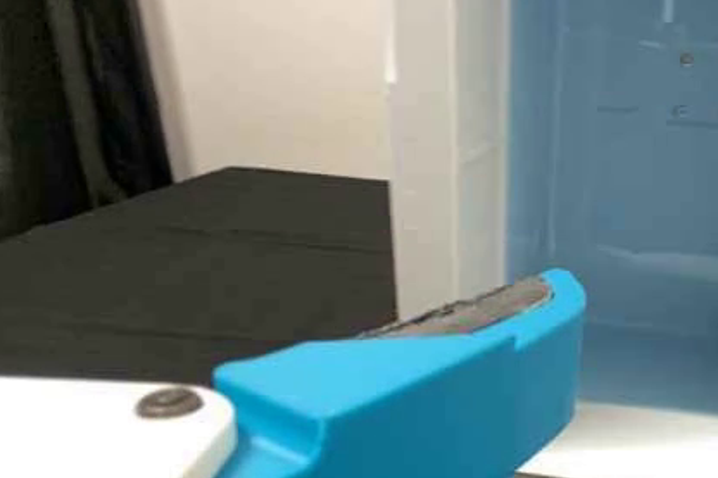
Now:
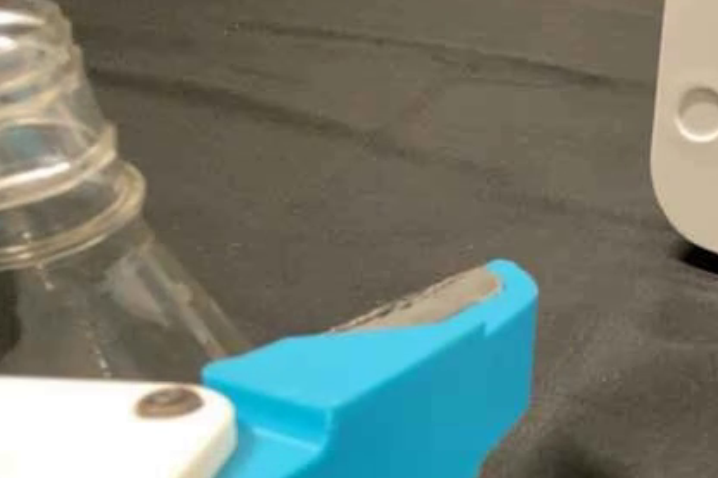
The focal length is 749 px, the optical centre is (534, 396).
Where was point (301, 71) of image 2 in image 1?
[142, 368]
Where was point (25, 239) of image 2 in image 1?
out of view
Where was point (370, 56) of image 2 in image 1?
[202, 350]
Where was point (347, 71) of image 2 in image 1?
[183, 365]
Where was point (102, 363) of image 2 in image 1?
out of view
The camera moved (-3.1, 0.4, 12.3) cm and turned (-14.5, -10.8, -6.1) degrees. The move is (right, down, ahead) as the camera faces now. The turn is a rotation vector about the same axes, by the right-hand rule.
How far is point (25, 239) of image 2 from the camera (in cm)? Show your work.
Match in image 1: out of view, so can't triangulate
Depth ≈ 12.5 cm
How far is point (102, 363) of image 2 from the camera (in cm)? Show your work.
Match in image 1: out of view, so can't triangulate
Depth ≈ 13.5 cm
